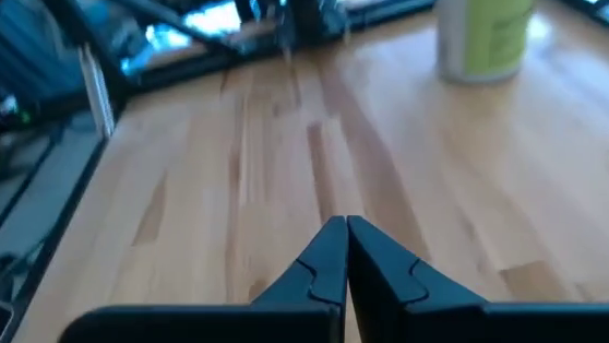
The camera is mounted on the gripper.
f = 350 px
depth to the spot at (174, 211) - 41.1cm
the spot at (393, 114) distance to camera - 42.9cm
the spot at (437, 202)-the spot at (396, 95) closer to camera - The spot at (437, 202)
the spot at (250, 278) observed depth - 32.3cm
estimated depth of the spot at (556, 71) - 40.4cm
